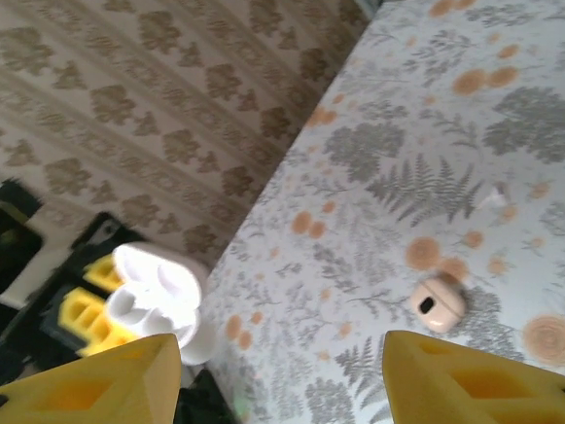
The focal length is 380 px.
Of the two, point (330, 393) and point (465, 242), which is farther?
point (330, 393)

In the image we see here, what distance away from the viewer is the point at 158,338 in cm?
8.6

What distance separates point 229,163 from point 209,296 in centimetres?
25.8

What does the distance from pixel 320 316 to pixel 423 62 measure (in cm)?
40.4

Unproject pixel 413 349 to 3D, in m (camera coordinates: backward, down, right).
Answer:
(-0.079, 0.028, 0.027)

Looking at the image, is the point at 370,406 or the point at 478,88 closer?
the point at 370,406

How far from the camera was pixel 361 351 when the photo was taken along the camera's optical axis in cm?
44.1

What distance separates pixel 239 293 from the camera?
2.113ft

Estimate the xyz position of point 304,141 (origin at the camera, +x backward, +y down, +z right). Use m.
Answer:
(-0.699, -0.130, 0.041)

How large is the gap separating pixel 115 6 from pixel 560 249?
0.66 meters

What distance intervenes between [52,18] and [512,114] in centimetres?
63.2

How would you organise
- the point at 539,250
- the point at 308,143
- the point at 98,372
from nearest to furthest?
the point at 98,372 → the point at 539,250 → the point at 308,143

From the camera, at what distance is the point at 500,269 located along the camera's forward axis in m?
0.37

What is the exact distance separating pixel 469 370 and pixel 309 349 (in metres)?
0.45

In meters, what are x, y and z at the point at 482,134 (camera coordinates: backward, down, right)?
(-0.449, -0.092, 0.238)

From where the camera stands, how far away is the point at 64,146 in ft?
1.98

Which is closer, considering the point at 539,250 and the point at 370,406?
the point at 539,250

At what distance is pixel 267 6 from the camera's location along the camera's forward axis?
0.68 meters

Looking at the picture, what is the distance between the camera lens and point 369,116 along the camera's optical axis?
1.982 feet

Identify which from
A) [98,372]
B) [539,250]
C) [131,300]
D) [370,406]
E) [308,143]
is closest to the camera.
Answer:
[98,372]

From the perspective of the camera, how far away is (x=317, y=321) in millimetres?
505

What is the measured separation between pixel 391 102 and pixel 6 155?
1.956 ft

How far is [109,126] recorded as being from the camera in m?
0.62
